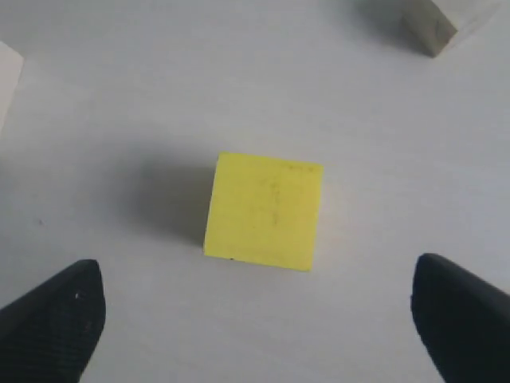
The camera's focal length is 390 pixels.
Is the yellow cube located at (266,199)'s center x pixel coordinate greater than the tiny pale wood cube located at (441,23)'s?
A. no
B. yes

A

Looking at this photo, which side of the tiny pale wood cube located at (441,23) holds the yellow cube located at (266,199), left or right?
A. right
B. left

B

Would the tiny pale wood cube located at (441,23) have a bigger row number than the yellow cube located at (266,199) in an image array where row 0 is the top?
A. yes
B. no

B

